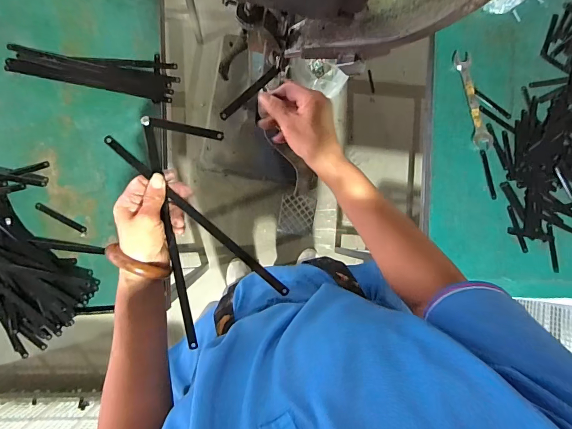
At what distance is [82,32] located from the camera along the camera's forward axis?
72.4 centimetres

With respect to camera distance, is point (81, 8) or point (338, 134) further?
point (338, 134)

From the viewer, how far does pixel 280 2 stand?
272 mm

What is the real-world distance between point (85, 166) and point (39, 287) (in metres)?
0.241

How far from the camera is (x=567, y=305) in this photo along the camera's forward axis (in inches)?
51.71

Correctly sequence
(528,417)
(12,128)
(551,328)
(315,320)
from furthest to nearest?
(551,328)
(12,128)
(315,320)
(528,417)

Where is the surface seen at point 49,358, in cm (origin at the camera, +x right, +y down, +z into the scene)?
(-91.8, 56.1, 141.4)

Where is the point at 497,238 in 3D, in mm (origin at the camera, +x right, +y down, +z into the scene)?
(438, 50, 724)

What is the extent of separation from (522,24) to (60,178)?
3.320 feet

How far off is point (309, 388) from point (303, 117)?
0.292 metres

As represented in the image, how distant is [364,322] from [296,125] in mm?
237

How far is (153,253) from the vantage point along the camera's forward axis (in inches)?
16.74

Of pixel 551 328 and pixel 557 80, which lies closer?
pixel 557 80

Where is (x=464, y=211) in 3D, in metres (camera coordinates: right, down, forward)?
(0.363, -0.005, 0.713)

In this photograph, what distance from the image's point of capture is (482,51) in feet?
2.421

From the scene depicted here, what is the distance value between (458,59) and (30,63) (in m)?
0.861

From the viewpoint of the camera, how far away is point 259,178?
4.910ft

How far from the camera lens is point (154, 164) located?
46.4 centimetres

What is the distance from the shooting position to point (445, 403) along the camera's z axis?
242 millimetres

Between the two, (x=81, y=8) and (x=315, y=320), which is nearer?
(x=315, y=320)

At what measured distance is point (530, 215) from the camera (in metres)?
0.736

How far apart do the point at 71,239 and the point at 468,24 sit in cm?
90.6

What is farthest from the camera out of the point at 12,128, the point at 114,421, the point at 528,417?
the point at 12,128
